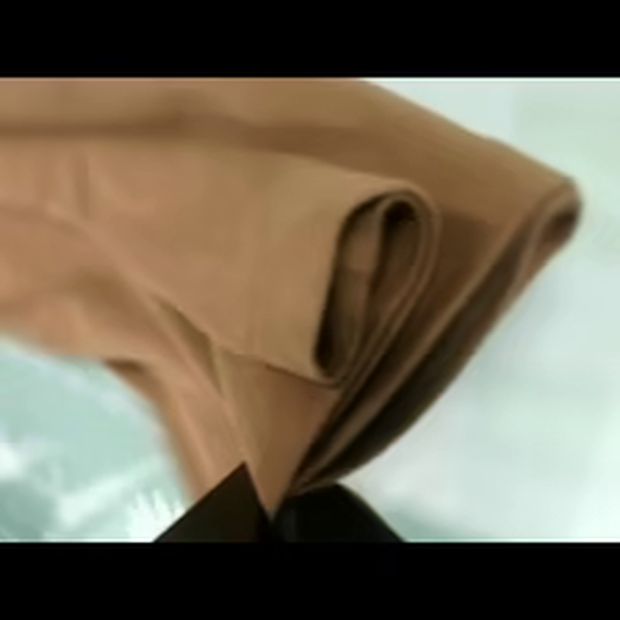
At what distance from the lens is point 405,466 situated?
0.255 metres

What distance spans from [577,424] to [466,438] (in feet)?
0.132

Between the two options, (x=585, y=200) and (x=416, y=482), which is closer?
(x=585, y=200)

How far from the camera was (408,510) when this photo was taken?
26.4cm

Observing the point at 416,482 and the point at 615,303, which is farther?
the point at 416,482

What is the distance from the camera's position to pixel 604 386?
190mm

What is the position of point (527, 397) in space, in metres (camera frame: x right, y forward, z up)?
(0.085, 0.208, -0.017)

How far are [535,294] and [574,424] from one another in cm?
4.5

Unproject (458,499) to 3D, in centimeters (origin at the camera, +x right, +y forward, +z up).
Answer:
(7.3, 24.6, -6.0)

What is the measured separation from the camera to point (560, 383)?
199mm

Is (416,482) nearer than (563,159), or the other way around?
(563,159)

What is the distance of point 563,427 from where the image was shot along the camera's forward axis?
0.672ft

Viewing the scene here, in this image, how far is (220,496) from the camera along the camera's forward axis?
15.8 cm

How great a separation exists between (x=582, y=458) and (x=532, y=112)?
109mm

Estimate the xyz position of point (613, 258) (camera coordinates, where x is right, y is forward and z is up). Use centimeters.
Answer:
(9.4, 17.4, 2.3)

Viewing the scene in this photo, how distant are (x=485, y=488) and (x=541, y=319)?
73 mm

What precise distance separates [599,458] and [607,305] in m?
0.053

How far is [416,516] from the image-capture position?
26.3 centimetres

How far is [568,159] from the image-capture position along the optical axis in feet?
0.559

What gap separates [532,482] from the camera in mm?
222
